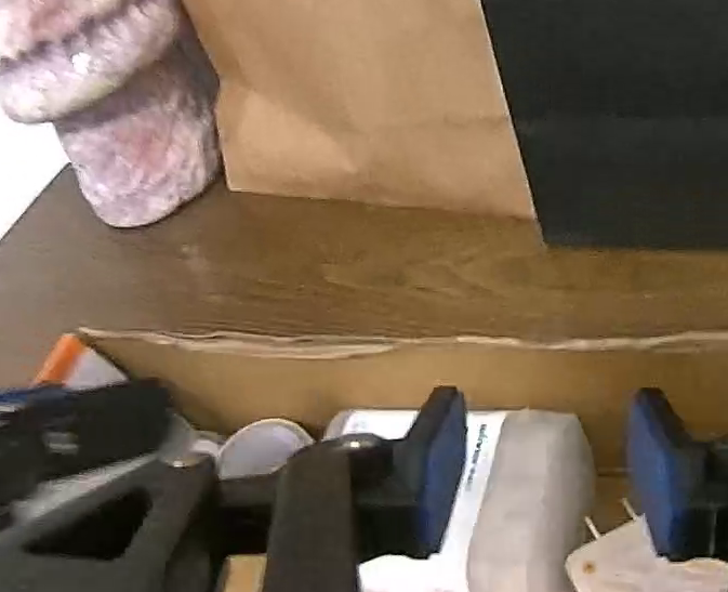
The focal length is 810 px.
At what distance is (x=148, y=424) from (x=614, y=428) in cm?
13.9

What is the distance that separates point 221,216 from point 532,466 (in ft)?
0.988

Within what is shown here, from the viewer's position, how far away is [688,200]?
30.7cm

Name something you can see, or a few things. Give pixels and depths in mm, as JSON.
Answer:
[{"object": "white translucent bottle", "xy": [514, 505], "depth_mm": 219}]

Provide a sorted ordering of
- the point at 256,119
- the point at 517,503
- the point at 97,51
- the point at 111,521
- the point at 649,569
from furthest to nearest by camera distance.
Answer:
the point at 256,119, the point at 97,51, the point at 517,503, the point at 649,569, the point at 111,521

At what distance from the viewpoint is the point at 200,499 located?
90 millimetres

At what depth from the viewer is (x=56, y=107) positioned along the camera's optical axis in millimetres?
433

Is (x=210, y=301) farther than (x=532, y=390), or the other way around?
(x=210, y=301)

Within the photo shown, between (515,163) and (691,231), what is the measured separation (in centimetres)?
8.7

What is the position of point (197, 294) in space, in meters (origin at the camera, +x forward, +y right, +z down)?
(0.432, -0.091, 0.001)

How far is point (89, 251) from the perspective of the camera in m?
0.514

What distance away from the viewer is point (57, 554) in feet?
0.261

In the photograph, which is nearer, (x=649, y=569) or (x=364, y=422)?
(x=649, y=569)

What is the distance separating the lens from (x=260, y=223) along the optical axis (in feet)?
1.500

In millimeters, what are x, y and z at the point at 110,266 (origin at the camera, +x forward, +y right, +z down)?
(488, -160, -15)

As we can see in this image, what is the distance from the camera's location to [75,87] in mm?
425

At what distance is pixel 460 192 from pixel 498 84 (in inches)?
2.52

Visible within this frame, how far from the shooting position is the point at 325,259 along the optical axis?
16.16 inches
